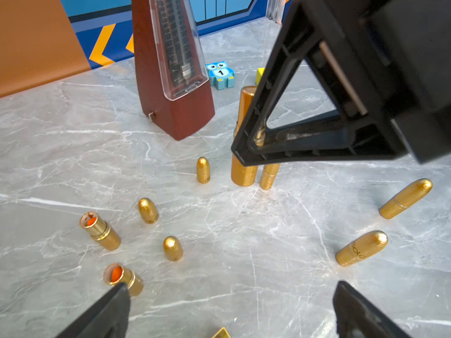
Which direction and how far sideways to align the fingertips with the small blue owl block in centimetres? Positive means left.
2.2
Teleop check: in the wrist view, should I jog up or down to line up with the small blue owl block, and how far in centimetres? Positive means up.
6.3
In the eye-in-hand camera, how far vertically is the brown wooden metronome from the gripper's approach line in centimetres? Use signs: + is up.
6.7
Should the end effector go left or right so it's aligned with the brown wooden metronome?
left
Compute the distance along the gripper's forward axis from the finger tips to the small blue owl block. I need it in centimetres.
40.2
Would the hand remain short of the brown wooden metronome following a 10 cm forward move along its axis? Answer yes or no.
yes
